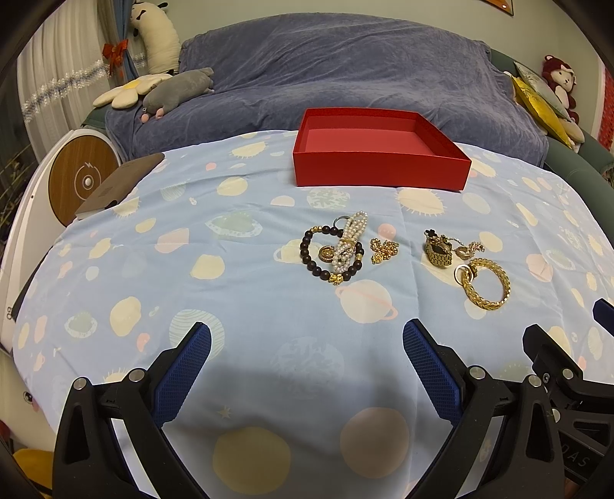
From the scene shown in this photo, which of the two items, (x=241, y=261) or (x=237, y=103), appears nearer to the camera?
(x=241, y=261)

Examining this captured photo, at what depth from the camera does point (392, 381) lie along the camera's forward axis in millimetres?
138

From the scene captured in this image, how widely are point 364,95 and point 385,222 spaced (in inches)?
30.18

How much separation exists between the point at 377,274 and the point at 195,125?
98.4cm

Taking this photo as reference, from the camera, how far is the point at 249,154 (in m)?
0.38

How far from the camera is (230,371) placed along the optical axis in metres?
0.15

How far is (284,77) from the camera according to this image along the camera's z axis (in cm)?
94.8

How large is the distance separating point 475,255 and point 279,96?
89.7cm

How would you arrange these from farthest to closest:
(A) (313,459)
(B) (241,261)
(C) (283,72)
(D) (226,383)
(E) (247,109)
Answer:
(C) (283,72)
(E) (247,109)
(B) (241,261)
(D) (226,383)
(A) (313,459)

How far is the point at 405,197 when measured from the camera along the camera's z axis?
10.83 inches

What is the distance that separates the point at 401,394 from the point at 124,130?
139.3 centimetres

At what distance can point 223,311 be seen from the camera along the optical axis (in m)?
0.18

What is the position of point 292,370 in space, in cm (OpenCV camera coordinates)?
(-1.0, 7.7, 15.0)

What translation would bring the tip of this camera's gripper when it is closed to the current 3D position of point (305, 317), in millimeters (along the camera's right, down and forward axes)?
(-2, 10, 47)

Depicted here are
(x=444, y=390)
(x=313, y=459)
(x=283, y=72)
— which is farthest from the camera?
(x=283, y=72)

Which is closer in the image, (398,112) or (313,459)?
(313,459)

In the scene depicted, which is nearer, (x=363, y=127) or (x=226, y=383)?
(x=226, y=383)

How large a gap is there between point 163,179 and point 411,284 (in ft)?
1.40

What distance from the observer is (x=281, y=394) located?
13.8cm

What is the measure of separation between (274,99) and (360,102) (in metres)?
0.33

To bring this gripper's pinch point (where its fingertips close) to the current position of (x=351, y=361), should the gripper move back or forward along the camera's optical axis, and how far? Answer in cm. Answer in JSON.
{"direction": "forward", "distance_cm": 2.1}

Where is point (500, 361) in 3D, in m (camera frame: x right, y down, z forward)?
(0.156, 0.084, 0.132)

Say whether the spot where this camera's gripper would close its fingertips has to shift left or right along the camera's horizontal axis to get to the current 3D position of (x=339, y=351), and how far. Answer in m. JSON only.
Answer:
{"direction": "right", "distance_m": 0.022}

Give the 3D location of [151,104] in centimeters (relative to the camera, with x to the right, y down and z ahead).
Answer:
(-77.6, -76.0, 79.4)

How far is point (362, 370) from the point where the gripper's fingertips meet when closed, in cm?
5.8

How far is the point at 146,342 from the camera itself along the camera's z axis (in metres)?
0.16

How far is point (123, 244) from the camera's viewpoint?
25.1 cm
